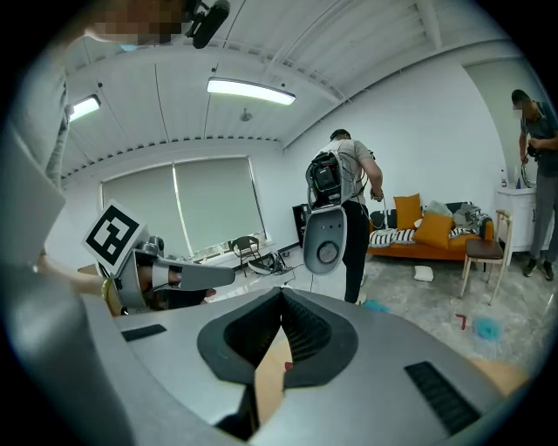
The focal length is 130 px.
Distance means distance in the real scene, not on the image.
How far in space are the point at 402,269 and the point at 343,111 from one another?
271.0 cm

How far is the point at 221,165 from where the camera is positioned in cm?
268.9

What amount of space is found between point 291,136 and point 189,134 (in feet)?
7.434

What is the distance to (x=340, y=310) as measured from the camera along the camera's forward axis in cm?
7.0

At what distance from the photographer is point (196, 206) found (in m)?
2.437

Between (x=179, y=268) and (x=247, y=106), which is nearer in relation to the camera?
(x=179, y=268)

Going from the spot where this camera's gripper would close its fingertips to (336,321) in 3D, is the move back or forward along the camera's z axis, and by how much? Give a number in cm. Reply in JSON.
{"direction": "back", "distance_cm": 4.3}

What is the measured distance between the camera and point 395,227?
162.9 centimetres

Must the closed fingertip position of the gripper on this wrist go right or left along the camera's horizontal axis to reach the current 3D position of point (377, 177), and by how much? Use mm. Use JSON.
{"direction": "right", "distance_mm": 639}

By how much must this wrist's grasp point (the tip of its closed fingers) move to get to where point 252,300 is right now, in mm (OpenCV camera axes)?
(-14, 1, -21)

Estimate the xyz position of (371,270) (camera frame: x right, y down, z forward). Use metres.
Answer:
(1.143, 0.575, 1.447)

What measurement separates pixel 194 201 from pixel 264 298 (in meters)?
2.992

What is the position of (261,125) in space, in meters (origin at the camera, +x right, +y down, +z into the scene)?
(-0.428, -2.117, 2.354)

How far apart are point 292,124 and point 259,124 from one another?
764mm

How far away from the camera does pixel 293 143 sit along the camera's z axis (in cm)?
301.2

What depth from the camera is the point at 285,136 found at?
301.3 centimetres

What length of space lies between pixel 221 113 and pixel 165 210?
6.804 feet

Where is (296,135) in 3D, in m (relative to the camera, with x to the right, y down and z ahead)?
(0.323, -2.144, 2.759)

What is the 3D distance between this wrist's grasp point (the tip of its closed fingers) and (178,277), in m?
0.115

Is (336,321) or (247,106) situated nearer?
(336,321)

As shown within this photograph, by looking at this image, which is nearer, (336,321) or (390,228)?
(336,321)

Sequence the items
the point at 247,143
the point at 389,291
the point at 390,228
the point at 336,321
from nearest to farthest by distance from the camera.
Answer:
the point at 336,321, the point at 389,291, the point at 390,228, the point at 247,143

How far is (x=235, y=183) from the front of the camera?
287.7cm

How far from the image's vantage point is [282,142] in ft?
10.481

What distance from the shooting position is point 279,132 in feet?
9.212

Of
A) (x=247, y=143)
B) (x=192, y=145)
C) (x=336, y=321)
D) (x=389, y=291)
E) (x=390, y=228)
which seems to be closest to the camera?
(x=336, y=321)

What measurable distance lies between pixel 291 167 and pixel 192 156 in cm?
235.3
